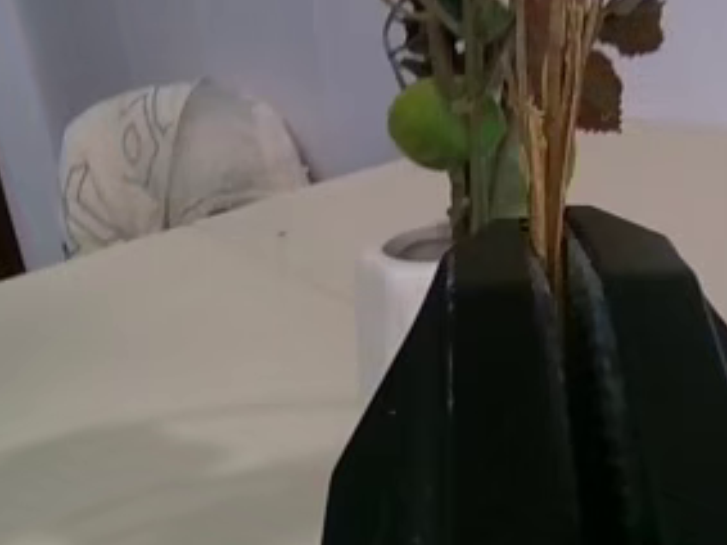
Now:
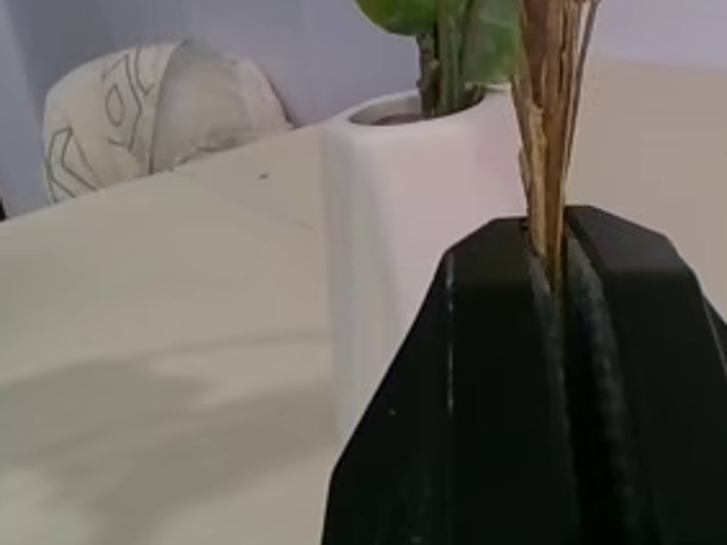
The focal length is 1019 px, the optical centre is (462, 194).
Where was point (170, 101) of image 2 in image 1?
[187, 142]
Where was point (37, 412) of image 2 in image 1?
[60, 480]
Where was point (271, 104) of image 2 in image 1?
[286, 147]
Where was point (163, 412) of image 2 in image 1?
[184, 484]
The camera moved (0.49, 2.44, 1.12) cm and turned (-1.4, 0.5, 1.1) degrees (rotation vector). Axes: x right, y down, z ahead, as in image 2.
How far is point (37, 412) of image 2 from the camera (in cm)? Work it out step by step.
Same point in image 1: (60, 480)
Lens distortion: small
Corrected for the turn = (60, 480) rotated by (1.4, -0.5, -1.1) degrees = (58, 462)
Disparity in y = 462 − 412 = 50 px
Pixels from centre = 462 − 194 = 268 px
Depth = (focal length × move down − pixels from centre × move ahead) / disparity = (1019 × 2.44 − 268 × 1.12) / 50 = (2486.36 − 300.16) / 50 = 2186.2 / 50 = 43.7 cm
